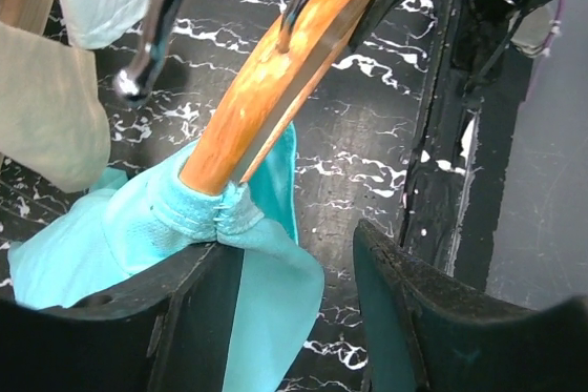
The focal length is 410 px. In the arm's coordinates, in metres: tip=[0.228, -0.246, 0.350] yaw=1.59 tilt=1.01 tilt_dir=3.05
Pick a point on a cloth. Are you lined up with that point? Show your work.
Cloth: at (38, 112)
Going straight down, the gripper lands at: (249, 227)
Error right in the picture ≈ -0.140 m
Error up in the picture ≈ 0.068 m
Picture right, in the arm's axes = (cos(yaw), sin(yaw)) = (cos(1.59), sin(1.59)) = (-0.019, 1.000)
Picture up, in the arm's axes = (-sin(yaw), cos(yaw)) = (-1.000, -0.019)
Move = error right · picture right + error up · picture up = -0.140 · (-0.019, 1.000) + 0.068 · (-1.000, -0.019) = (-0.065, -0.141) m
New position = tip + move = (0.228, -0.246) + (-0.065, -0.141) = (0.163, -0.387) m
Length of the move = √((-0.065)² + (-0.141)²) = 0.155 m
Lined up (within 0.02 m)? 0.155 ≥ 0.02, so no
